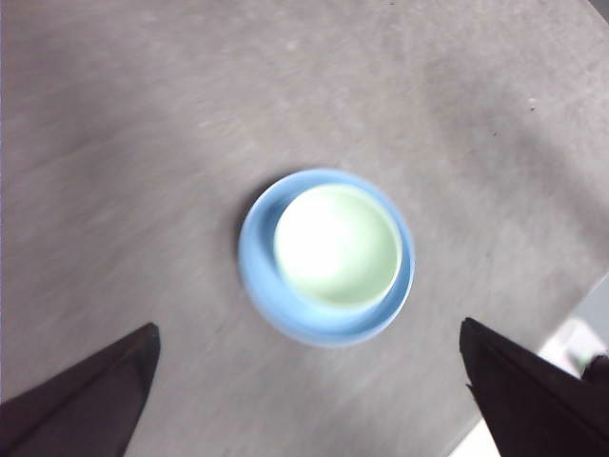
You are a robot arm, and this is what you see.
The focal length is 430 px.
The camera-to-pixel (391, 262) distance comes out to 464 mm.
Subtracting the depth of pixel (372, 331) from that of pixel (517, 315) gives 79 mm.
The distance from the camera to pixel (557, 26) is 729 mm.
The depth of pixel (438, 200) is 566 mm.
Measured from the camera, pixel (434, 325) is 512 mm away.
